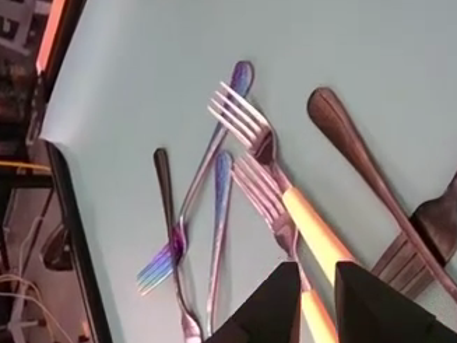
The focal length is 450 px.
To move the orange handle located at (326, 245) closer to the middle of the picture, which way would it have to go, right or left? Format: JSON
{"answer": "left"}
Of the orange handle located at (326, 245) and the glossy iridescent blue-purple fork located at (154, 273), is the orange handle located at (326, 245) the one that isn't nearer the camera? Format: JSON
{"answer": "no"}
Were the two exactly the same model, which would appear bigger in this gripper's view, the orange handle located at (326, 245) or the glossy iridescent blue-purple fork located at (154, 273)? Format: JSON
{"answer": "the orange handle"}
